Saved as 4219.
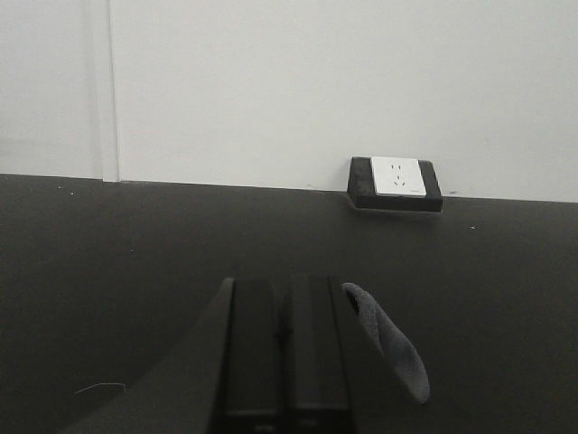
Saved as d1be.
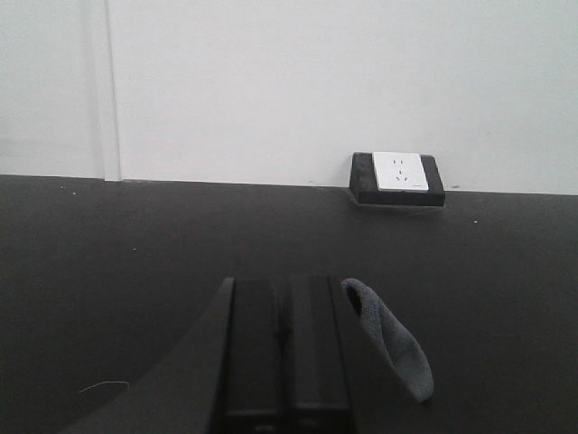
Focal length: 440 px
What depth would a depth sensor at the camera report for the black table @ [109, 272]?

50.1 centimeters

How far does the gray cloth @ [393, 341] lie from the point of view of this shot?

35.1 centimeters

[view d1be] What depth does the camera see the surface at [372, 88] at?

78.2 centimeters

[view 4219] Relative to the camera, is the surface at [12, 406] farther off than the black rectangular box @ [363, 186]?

no

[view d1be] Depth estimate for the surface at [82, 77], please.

75.2 centimeters

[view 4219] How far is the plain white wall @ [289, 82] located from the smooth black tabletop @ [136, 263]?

41.7 centimeters

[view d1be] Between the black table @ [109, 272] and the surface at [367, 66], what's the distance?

53.4 centimeters

